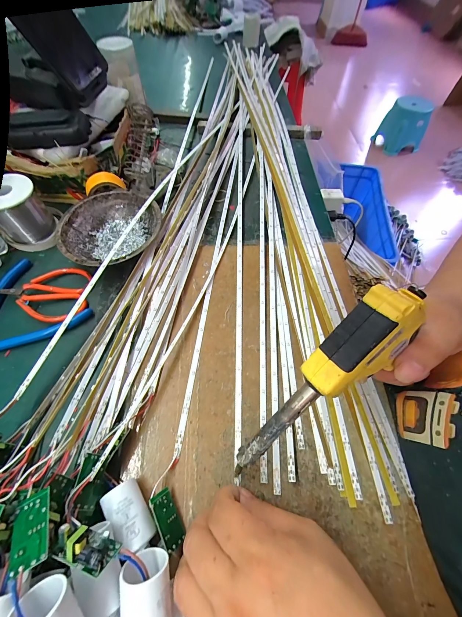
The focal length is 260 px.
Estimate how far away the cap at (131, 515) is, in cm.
20.0
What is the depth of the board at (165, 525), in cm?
20.0
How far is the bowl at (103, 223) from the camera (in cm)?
34.3
